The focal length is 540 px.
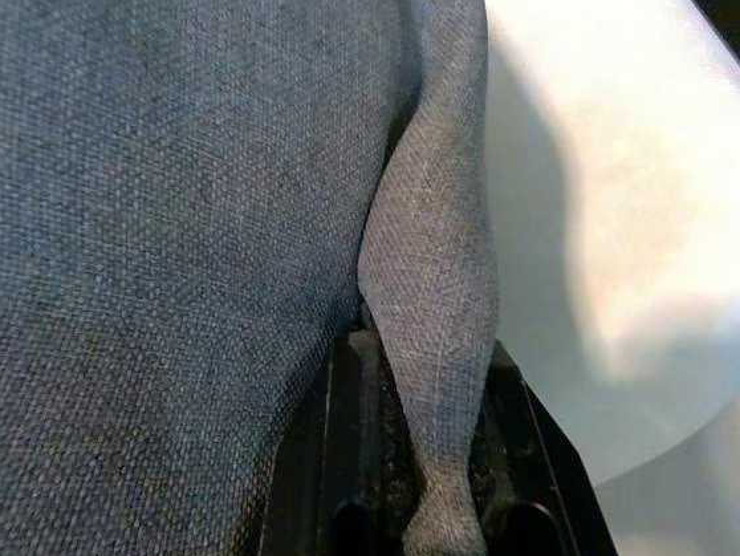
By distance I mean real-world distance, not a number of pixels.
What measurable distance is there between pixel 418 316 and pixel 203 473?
39 millimetres

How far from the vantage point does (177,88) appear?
3.16 inches

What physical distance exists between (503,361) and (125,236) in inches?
2.30

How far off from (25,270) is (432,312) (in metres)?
0.06

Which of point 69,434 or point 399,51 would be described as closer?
point 69,434

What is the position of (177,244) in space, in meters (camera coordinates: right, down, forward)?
(-0.028, -0.005, 0.078)

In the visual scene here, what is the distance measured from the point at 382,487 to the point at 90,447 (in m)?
0.04

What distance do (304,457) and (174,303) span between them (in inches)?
1.14

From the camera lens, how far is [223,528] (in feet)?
0.26

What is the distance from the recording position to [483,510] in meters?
0.07

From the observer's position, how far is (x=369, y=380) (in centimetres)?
8.0

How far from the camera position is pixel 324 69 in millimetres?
99

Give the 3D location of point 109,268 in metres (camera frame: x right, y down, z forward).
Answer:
(-0.035, -0.001, 0.072)

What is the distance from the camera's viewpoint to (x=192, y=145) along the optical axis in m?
0.08

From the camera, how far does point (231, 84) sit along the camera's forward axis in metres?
0.09

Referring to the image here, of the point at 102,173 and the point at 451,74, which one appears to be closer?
the point at 102,173

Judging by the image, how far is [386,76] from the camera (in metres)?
0.11

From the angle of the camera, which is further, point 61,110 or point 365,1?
point 365,1

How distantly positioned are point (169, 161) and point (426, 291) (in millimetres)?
43

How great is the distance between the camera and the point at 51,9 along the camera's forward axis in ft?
0.23

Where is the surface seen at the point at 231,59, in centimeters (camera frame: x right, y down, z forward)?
(-2.3, -3.6, 8.7)
